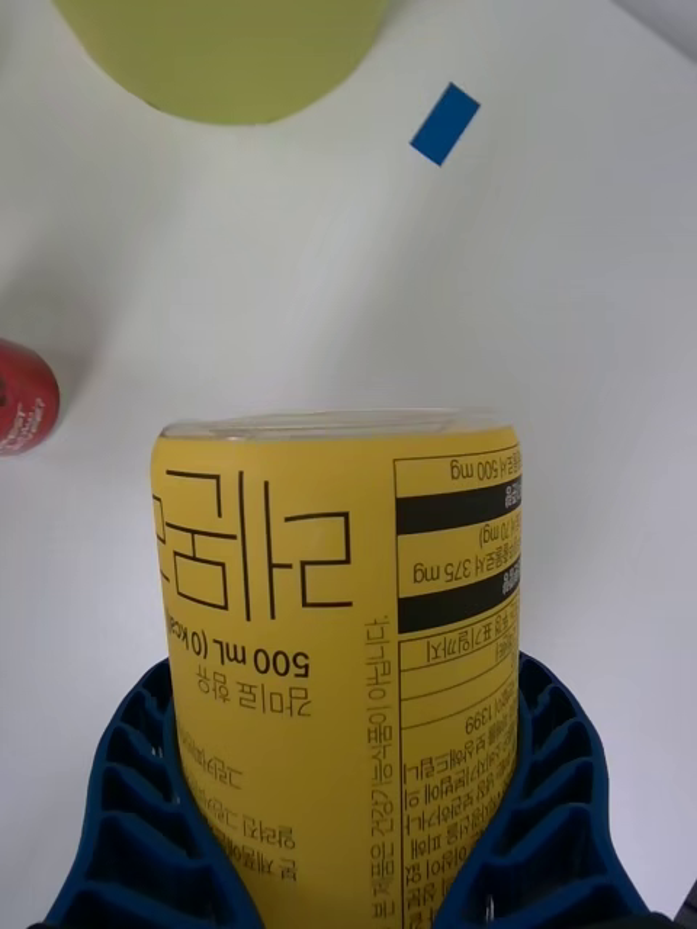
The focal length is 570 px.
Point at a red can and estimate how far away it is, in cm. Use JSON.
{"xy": [22, 395], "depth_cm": 22.5}
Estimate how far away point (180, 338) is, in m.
0.270
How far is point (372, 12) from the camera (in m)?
0.233
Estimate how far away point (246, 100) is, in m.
0.248
